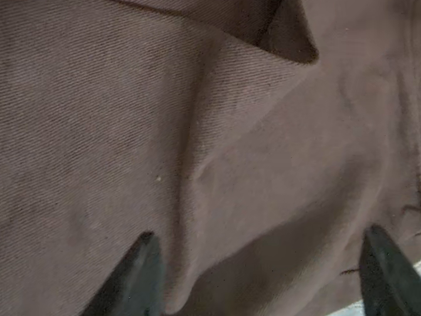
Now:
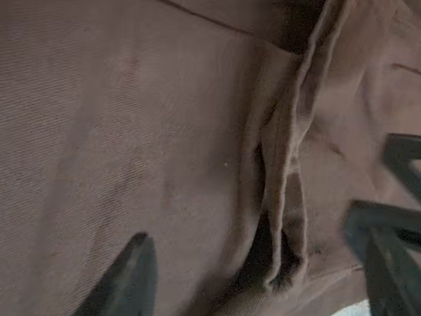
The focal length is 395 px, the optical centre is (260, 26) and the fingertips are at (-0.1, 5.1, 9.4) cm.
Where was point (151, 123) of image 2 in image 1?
[43, 141]
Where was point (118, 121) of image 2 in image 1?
out of view
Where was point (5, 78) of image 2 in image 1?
out of view
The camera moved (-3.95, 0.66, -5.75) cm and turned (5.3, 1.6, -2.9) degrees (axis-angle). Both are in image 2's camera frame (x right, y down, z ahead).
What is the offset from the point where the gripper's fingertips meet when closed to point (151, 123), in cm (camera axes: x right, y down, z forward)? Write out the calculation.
Match in image 1: (43, 141)
Lens distortion: small
Without the rotation = (43, 141) rotated by (-5.3, -1.6, 2.9) degrees = (15, 172)
Shift in x = 15 - 151 = -136 px
Pixels from centre = 15 - 260 = -245 px
Depth = (focal length * move right - pixels from centre * move ahead) / shift = (395 * (-3.95) - (-245) * (-5.75)) / (-136) = (-1560.25 - 1408.75) / (-136) = -2969 / (-136) = 21.8 cm
Right of the camera ≈ -6.0 cm
Down from the camera ≈ 4.9 cm
Offset = (right, down, depth) - fingertips = (-6.0, 4.9, 21.8) - (-0.1, 5.1, 9.4) = (-5.9, -0.2, 12.4) cm
Between the fingers? no
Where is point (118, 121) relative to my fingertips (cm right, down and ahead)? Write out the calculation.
Match in image 1: out of view, so can't triangulate
Depth ≈ 20.5 cm
Right of the camera ≈ -7.3 cm
Down from the camera ≈ 4.6 cm
Offset = (right, down, depth) - fingertips = (-7.3, 4.6, 20.5) - (-0.1, 5.1, 9.4) = (-7.2, -0.5, 11.1) cm
Between the fingers? no
